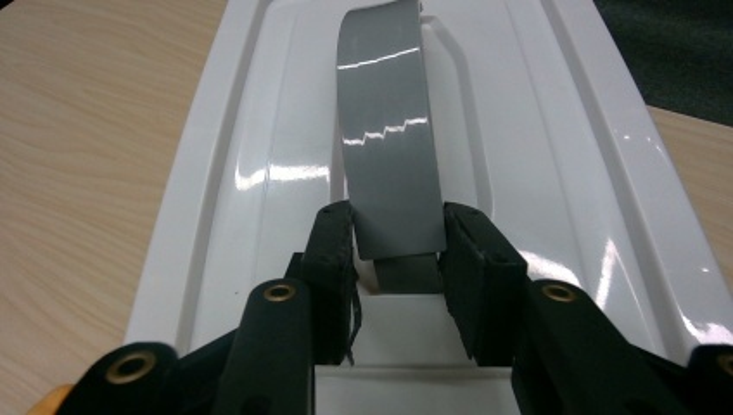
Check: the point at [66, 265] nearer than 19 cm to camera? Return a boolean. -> false
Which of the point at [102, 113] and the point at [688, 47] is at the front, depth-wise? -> point at [102, 113]
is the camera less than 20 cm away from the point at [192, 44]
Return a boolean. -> false
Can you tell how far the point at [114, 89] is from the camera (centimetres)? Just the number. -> 35.6
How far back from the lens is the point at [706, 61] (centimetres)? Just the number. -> 114.5
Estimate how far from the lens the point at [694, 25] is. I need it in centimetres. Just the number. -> 122.7
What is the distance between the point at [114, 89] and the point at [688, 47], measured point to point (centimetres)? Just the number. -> 155.8
